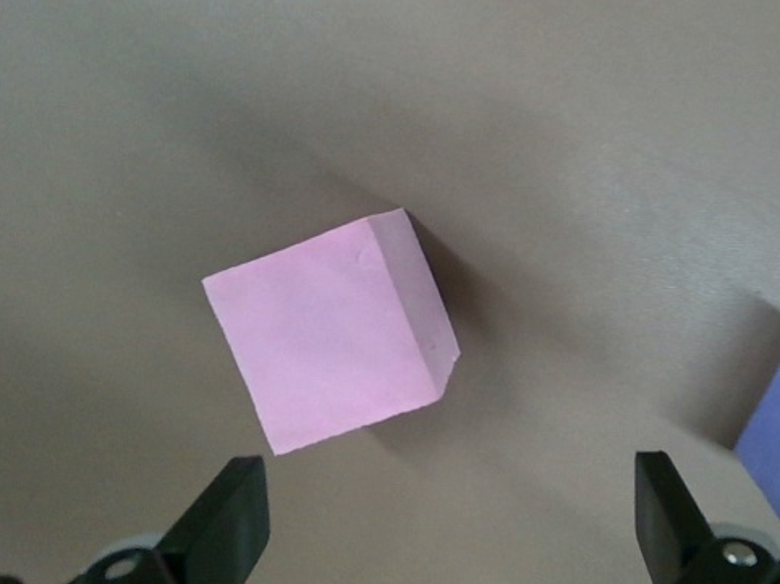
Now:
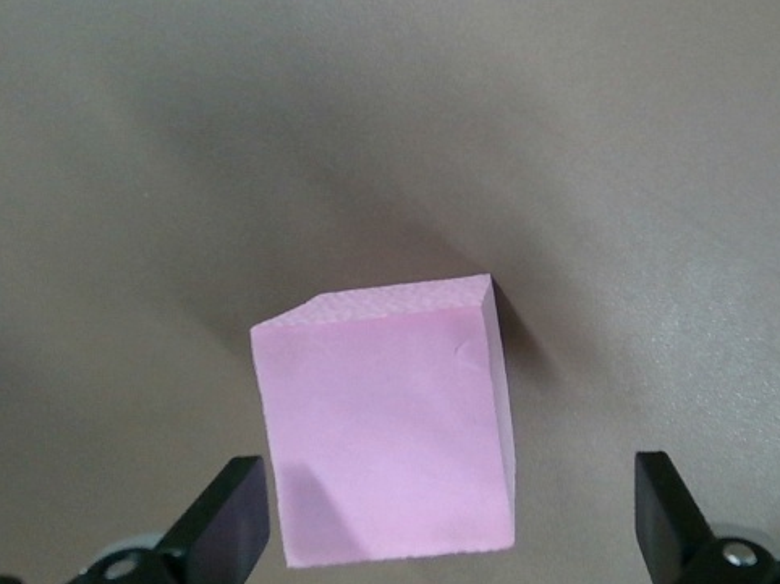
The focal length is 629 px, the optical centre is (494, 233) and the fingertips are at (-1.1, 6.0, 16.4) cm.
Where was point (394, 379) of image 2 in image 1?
[317, 291]
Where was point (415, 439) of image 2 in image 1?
[343, 333]
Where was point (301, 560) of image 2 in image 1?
[283, 447]
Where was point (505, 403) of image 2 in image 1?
[439, 306]
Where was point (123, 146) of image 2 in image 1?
[90, 178]
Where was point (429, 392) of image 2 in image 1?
[346, 294]
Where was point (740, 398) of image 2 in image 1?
[634, 260]
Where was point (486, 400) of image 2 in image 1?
[390, 290]
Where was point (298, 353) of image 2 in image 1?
[241, 290]
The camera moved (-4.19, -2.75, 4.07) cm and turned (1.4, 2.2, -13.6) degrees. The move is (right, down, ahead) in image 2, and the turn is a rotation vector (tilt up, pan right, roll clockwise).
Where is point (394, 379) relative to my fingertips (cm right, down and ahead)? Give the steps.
Same point in image 1: (317, 291)
Lens distortion: small
With the camera's turn undone = (317, 291) rotated by (-1.4, -2.2, 13.6) degrees = (280, 260)
Disparity in y = 260 − 379 = -119 px
Pixels from centre = 260 − 233 = 27 px
Depth = (focal length × move down − pixels from centre × move ahead) / disparity = (629 × (-2.75) − 27 × 4.07) / (-119) = (-1729.75 − 109.89) / (-119) = -1839.64 / (-119) = 15.5 cm
Right of the camera = (x − centre x) × depth / focal length = (394 − 494) × 15.5 / 629 = -2.5 cm
Down from the camera = (y − centre y) × depth / focal length = (379 − 233) × 15.5 / 629 = 3.6 cm
From the fingertips = (right, down, depth) − fingertips = (-2.5, 3.6, 15.5) − (-1.1, 6.0, 16.4) = (-1.4, -2.4, -0.9) cm
Between the fingers? no
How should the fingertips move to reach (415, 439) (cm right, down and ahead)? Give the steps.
Same point in image 1: (343, 333)
Lens distortion: small
With the camera's turn undone = (343, 333) rotated by (-1.4, -2.2, 13.6) degrees = (295, 308)
Disparity in y = 308 − 439 = -131 px
Pixels from centre = 308 − 233 = 75 px
Depth = (focal length × move down − pixels from centre × move ahead) / disparity = (629 × (-2.75) − 75 × 4.07) / (-131) = (-1729.75 − 305.25) / (-131) = -2035 / (-131) = 15.5 cm
Right of the camera = (x − centre x) × depth / focal length = (415 − 494) × 15.5 / 629 = -1.9 cm
Down from the camera = (y − centre y) × depth / focal length = (439 − 233) × 15.5 / 629 = 5.1 cm
From the fingertips = (right, down, depth) − fingertips = (-1.9, 5.1, 15.5) − (-1.1, 6.0, 16.4) = (-0.8, -0.9, -0.9) cm
Between the fingers? yes
